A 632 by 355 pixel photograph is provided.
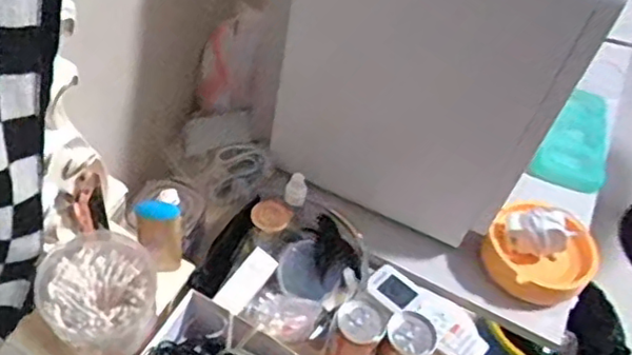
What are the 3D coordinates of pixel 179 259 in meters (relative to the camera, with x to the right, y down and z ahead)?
(-0.155, 0.094, 0.730)

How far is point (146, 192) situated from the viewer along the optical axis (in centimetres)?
77.8

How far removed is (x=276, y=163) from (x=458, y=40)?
0.306 metres

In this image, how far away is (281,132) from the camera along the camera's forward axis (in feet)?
2.882

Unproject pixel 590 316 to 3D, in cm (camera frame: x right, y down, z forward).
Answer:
(54.3, 27.6, 136.8)

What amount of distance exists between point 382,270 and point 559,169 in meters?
0.348

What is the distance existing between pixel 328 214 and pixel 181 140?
0.243 metres

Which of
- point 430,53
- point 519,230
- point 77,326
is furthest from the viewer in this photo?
point 519,230

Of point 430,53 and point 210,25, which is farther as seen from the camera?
point 210,25

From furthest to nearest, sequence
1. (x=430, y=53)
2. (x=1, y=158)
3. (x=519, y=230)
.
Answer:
(x=519, y=230) > (x=430, y=53) > (x=1, y=158)

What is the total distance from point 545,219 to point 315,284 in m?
0.301

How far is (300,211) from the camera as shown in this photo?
836mm

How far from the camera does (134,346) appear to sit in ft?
2.078

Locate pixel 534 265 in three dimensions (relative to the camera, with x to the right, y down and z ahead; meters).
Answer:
(0.276, 0.112, 0.863)

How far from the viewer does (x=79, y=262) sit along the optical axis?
0.651m

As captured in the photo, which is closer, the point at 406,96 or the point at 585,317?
the point at 406,96

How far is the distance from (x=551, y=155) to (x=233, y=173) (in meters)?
0.495

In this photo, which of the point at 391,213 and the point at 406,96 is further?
the point at 391,213

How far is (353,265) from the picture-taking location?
81.8cm

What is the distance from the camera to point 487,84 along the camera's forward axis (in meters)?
0.770

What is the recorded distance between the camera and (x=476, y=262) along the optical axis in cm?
87.8

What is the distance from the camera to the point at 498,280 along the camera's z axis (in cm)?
87.0

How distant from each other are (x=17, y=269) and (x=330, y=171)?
0.461 meters
